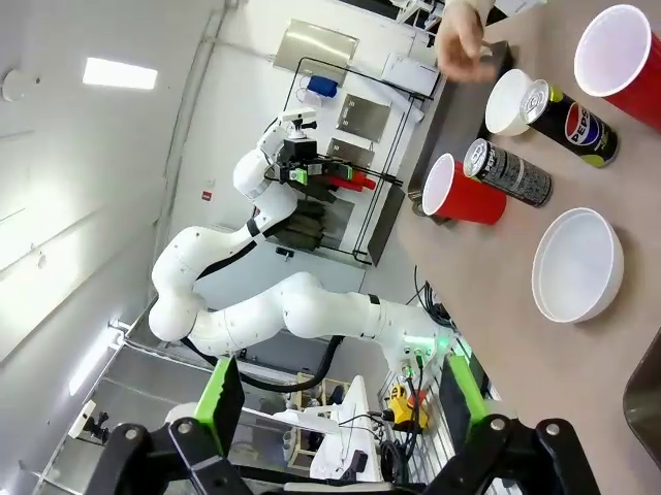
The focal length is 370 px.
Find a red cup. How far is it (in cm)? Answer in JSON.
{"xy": [455, 196], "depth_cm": 50.4}
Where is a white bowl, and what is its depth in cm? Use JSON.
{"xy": [579, 258], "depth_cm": 34.0}
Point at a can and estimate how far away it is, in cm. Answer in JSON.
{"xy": [549, 110], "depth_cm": 29.9}
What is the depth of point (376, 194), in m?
4.354
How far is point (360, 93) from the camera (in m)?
3.963
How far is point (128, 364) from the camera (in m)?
2.859
